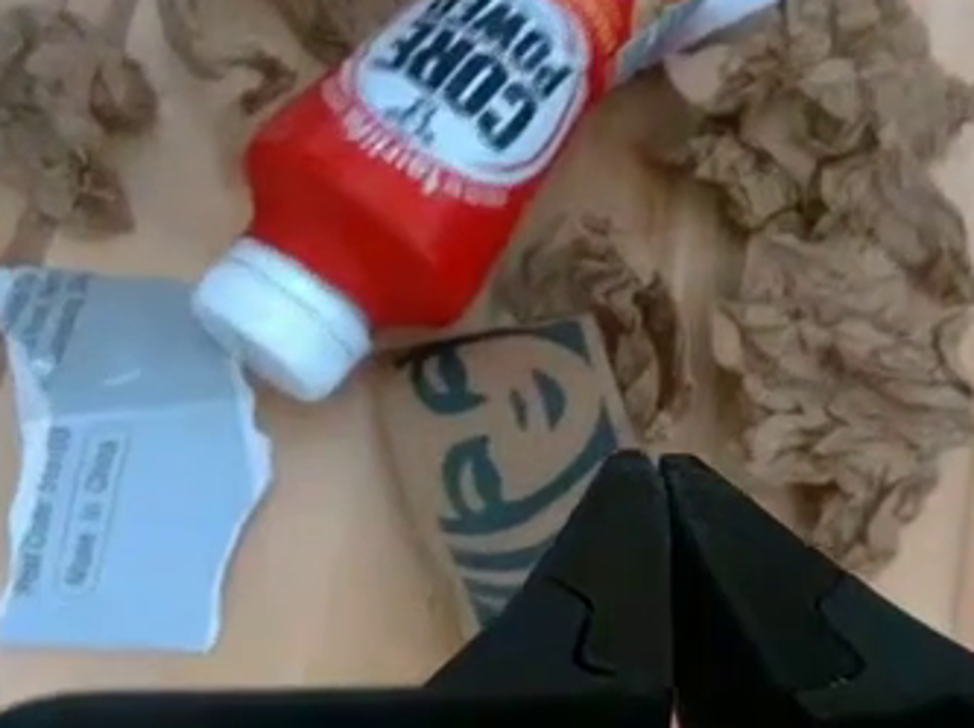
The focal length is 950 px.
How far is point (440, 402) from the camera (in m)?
0.25
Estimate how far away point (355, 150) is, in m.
0.21
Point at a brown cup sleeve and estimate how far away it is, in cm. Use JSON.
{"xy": [501, 440], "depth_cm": 24.7}
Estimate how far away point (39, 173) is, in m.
0.25
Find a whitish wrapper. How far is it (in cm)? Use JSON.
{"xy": [118, 483], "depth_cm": 22.6}
